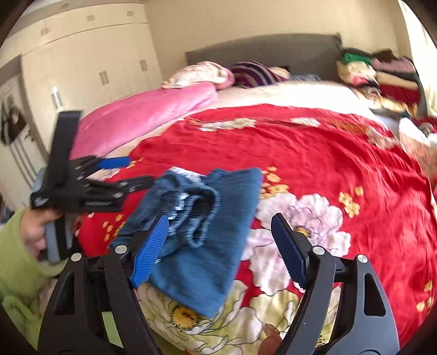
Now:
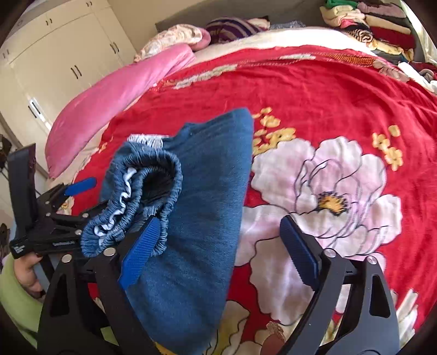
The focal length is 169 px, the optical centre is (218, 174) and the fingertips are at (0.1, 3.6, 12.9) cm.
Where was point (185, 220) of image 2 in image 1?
[215, 230]
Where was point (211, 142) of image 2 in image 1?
[234, 187]
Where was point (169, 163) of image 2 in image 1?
[210, 195]
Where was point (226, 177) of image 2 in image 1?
[242, 209]
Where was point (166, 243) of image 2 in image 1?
[203, 241]
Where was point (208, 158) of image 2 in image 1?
[232, 196]
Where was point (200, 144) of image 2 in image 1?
[226, 186]
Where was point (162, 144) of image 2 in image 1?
[201, 180]
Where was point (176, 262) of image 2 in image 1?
[205, 254]
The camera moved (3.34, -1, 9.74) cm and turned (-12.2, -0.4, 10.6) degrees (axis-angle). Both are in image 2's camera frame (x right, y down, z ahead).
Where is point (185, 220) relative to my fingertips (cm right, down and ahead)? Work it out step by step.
In image 1: (215, 230)
Lens distortion: small
With the camera's turn undone = (215, 230) rotated by (12.2, 0.4, -10.6) degrees = (223, 192)
Disparity in x = 223 − 185 = 38 px
Pixels from centre = 223 − 218 = 5 px
Depth = (focal length × move right − pixels from centre × move ahead) / disparity = (169 × 3.34 − 5 × 9.74) / 38 = (564.46 − 48.7) / 38 = 515.76 / 38 = 13.6 cm
Right of the camera ≈ -2.7 cm
Down from the camera ≈ 3.9 cm
From the fingertips = (right, down, depth) − fingertips = (-2.7, 3.9, 13.6) − (0.1, 3.6, 12.9) = (-2.8, 0.3, 0.7) cm
Between the fingers? maybe
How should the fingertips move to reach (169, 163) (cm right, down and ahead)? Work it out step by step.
In image 1: (210, 195)
Lens distortion: small
With the camera's turn undone = (210, 195) rotated by (12.2, 0.4, -10.6) degrees = (212, 160)
Disparity in x = 212 − 169 = 43 px
Pixels from centre = 212 − 218 = -6 px
Depth = (focal length × move right − pixels from centre × move ahead) / disparity = (169 × 3.34 − (-6) × 9.74) / 43 = (564.46 − (-58.44)) / 43 = 622.9 / 43 = 14.5 cm
Right of the camera = (x − centre x) × depth / focal length = (169 − 218) × 14.5 / 169 = -4.2 cm
Down from the camera = (y − centre y) × depth / focal length = (163 − 174) × 14.5 / 169 = -0.9 cm
From the fingertips = (right, down, depth) − fingertips = (-4.2, -0.9, 14.5) − (0.1, 3.6, 12.9) = (-4.3, -4.5, 1.6) cm
Between the fingers? no
